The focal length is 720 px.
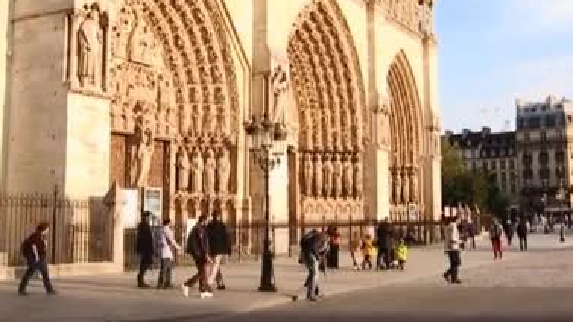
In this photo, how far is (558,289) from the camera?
594 inches

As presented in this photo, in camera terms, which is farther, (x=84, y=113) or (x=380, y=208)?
(x=380, y=208)

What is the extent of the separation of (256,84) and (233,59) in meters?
1.23

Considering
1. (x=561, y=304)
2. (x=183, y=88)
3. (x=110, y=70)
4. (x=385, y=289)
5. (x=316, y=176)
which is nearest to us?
(x=561, y=304)

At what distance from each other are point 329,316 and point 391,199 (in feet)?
96.9

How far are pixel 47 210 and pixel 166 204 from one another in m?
6.93

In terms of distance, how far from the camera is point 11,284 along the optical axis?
14360 millimetres

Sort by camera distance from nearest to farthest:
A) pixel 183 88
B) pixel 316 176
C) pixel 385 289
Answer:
pixel 385 289
pixel 183 88
pixel 316 176

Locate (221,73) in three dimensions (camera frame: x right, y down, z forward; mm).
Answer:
(-2322, -3108, 25601)

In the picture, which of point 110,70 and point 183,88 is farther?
point 183,88

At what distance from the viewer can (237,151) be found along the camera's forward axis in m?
25.8

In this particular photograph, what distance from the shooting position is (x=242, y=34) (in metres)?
26.0

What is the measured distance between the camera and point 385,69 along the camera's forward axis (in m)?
37.8

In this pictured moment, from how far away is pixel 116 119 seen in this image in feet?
70.0

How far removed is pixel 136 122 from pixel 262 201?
5.69m

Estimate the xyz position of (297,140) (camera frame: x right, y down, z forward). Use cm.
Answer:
(46, -91, 3205)

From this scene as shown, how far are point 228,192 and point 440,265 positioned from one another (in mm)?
7488

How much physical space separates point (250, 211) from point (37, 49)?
33.5ft

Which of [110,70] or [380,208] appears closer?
[110,70]

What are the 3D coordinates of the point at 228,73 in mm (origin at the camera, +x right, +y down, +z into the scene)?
(-2069, -3133, 25826)

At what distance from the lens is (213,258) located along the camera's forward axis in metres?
14.3

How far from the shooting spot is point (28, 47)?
18.1m

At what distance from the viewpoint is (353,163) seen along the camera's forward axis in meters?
34.8
